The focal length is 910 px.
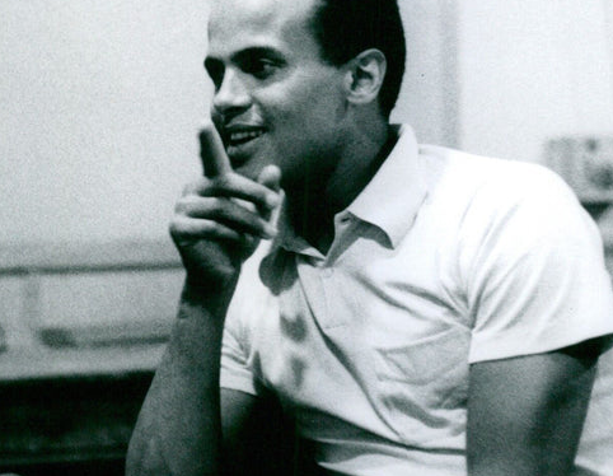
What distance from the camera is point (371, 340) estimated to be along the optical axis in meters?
1.04

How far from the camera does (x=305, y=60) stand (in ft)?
3.42

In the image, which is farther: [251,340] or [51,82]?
[51,82]

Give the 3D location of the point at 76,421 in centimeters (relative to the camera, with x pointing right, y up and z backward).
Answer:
(-36, -29, -144)

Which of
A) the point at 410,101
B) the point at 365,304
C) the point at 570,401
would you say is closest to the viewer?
the point at 570,401

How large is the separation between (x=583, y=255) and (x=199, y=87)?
0.75 metres

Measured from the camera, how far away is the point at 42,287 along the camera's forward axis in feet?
5.06

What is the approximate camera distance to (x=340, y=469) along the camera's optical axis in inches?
42.4

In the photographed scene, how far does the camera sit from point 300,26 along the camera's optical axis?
40.7 inches

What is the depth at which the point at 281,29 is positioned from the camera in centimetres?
103

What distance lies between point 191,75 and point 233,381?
1.79 ft

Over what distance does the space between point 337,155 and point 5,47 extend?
0.67 metres

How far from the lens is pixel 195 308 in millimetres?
1045

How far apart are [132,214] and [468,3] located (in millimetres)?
631

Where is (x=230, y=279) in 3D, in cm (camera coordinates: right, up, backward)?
(-8, -5, -103)

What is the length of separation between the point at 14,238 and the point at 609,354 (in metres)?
0.98

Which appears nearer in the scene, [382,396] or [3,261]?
[382,396]

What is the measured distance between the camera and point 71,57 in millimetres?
1498

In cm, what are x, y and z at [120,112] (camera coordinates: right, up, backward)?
(-30, 20, -148)

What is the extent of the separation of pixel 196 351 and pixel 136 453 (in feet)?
0.51

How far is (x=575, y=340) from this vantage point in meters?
0.88

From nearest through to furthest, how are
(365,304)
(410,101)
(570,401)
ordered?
(570,401) → (365,304) → (410,101)

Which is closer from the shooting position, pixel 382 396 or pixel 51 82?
pixel 382 396
